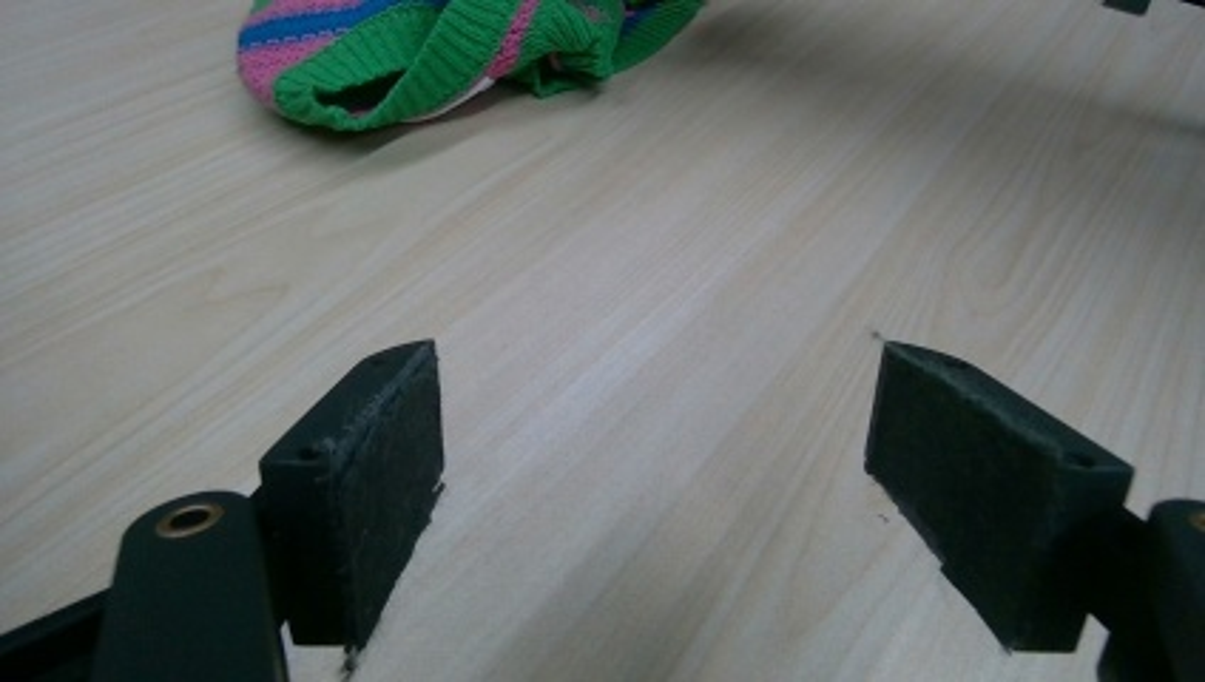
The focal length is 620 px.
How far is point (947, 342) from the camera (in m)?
0.18
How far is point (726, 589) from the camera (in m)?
0.14
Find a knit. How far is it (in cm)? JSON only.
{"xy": [424, 49], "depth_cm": 21.5}
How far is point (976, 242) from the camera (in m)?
0.21
